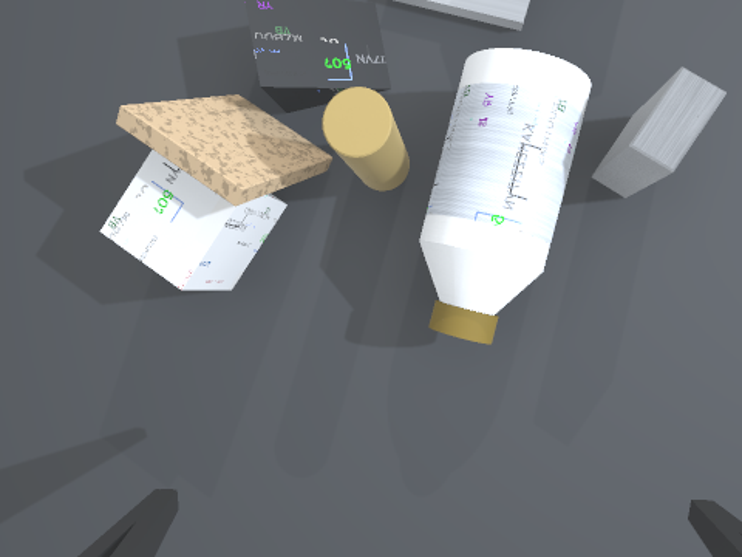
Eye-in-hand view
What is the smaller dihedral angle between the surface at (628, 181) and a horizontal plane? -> 90°
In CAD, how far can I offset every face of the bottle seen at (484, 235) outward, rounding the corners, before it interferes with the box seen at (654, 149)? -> 15 mm
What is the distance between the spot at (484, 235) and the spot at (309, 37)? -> 136 mm
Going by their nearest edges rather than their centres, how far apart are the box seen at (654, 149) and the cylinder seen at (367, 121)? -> 92 mm
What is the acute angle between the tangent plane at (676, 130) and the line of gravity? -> 90°
